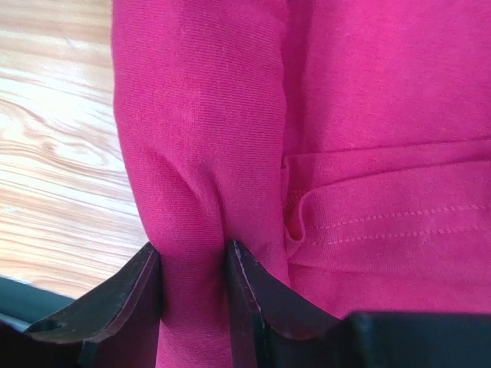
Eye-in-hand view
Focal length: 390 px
Is the pink cloth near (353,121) leftward or rightward of the gripper? Answer in a sentence.
With the gripper as reference, the pink cloth sits to the right.
If the hand keeps moving straight where it points, how far until the fingertips are level with the pink cloth (cm)? Answer in a sentence.
Depth-wise, along the approach, the pink cloth lies in front of the fingers by 3.3 centimetres.
